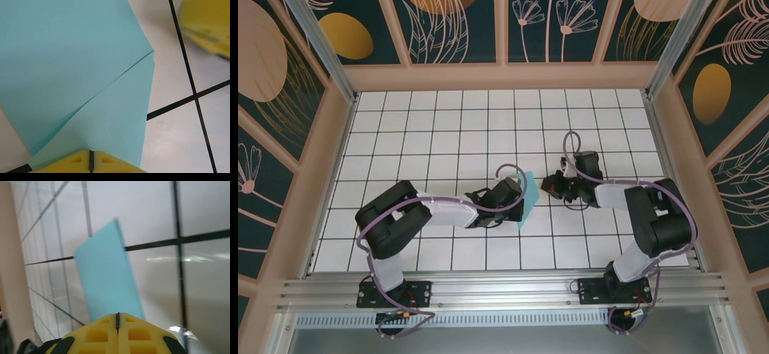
Input: In gripper coordinates, how is the paper at column 58, row 53 offset from the fingertips? Reply in plain English.
Output: Roughly 1 inch to the left, 2 inches up and 1 inch forward.
